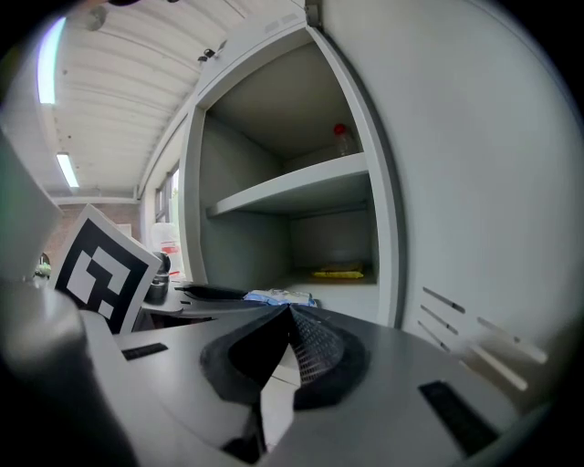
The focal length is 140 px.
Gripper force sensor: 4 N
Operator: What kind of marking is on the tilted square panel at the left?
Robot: It has a black and white blocky marker pattern, like a fiducial tag.
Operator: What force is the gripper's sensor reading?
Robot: 4 N
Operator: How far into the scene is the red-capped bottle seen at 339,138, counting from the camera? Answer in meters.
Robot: 0.331 m
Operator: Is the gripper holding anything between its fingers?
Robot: No, there is nothing visible between the gripper's fingers.
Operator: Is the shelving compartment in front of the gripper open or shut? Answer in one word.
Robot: Open
